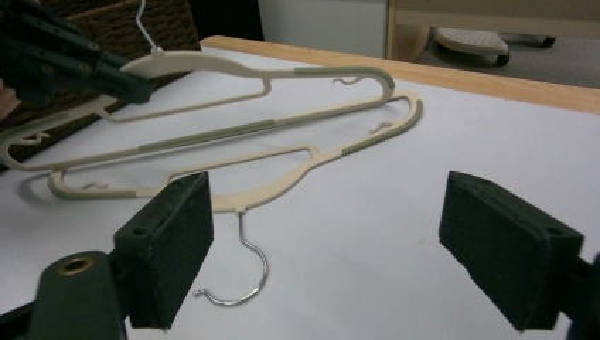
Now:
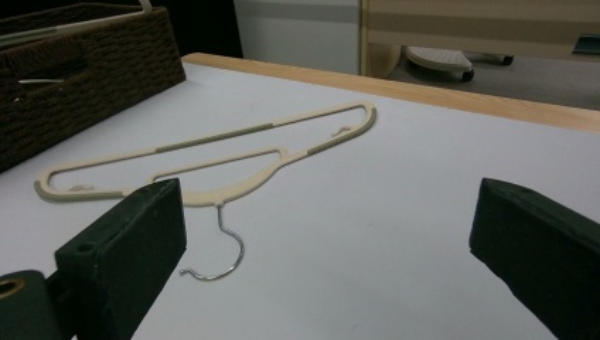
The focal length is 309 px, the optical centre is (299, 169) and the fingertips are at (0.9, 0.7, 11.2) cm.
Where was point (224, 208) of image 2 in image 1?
[246, 216]
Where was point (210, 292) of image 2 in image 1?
[230, 320]
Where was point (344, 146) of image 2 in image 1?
[385, 144]
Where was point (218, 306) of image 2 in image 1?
out of view
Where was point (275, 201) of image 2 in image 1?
[305, 210]
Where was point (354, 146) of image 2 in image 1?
[397, 144]
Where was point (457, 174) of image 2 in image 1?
[513, 177]
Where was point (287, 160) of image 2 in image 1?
[320, 160]
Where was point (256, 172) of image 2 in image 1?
[284, 173]
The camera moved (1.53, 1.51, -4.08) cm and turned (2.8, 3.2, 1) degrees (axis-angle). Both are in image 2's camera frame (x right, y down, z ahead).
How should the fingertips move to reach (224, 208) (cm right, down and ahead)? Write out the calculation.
Same point in image 1: (246, 216)
Lens distortion: small
Without the rotation = (246, 216) rotated by (-2.8, -3.2, -1) degrees = (228, 233)
Shift in y = 233 - 208 = 25 px
Pixels from centre = 233 - 169 = 64 px
Depth = (focal length * move down - pixels from centre * move ahead) / shift = (309 * 1.51 - 64 * (-4.08)) / 25 = (466.59 - (-261.12)) / 25 = 727.71 / 25 = 29.1 cm
Right of the camera = (x - centre x) * depth / focal length = (224 - 299) * 29.1 / 309 = -7.1 cm
Down from the camera = (y - centre y) * depth / focal length = (208 - 169) * 29.1 / 309 = 3.7 cm
From the fingertips = (right, down, depth) - fingertips = (-7.1, 3.7, 29.1) - (0.9, 0.7, 11.2) = (-8.0, 3.0, 17.9) cm
Would the fingertips close on that exact spot? no
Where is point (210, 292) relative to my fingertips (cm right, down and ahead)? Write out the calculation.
Same point in image 1: (230, 320)
Lens distortion: small
Without the rotation = (230, 320) rotated by (-2.8, -3.2, -1) degrees = (212, 343)
Shift in y = 343 - 292 = 51 px
Pixels from centre = 343 - 169 = 174 px
Depth = (focal length * move down - pixels from centre * move ahead) / shift = (309 * 1.51 - 174 * (-4.08)) / 51 = (466.59 - (-709.92)) / 51 = 1176.51 / 51 = 23.1 cm
Right of the camera = (x - centre x) * depth / focal length = (210 - 299) * 23.1 / 309 = -6.7 cm
Down from the camera = (y - centre y) * depth / focal length = (292 - 169) * 23.1 / 309 = 9.2 cm
From the fingertips = (right, down, depth) - fingertips = (-6.7, 9.2, 23.1) - (0.9, 0.7, 11.2) = (-7.6, 8.5, 11.9) cm
Would the fingertips close on that exact spot? no
